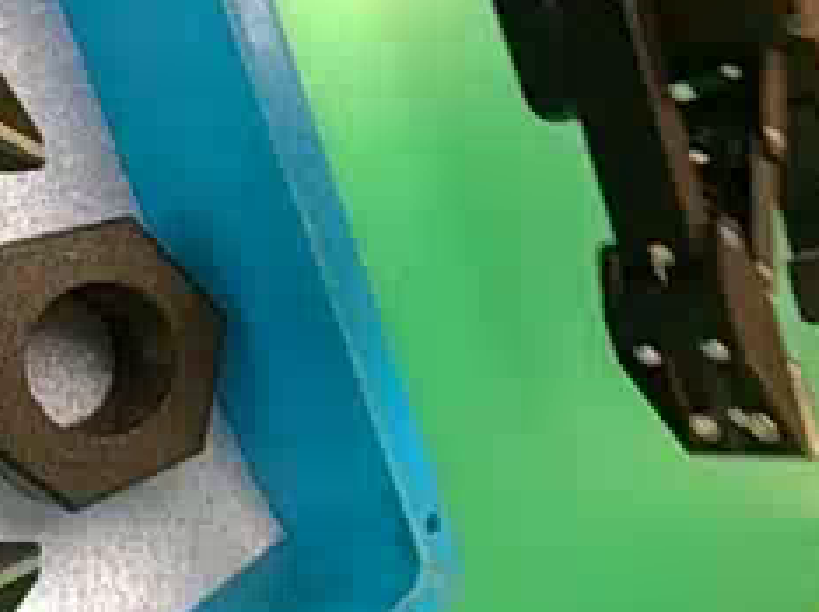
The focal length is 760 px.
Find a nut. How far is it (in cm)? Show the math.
Location: (103, 264)
Edges: (45, 493), (98, 226)
Apparent size = √((98 - 45)² + (493 - 226)²) = 272 px
Actual size ≈ 8.9 cm
Depth = focal length × actual size / apparent size = 760 × 8.9 / 272 = 24.9 cm
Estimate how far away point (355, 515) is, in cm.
29.7
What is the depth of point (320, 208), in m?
0.25
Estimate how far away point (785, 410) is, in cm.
14.6
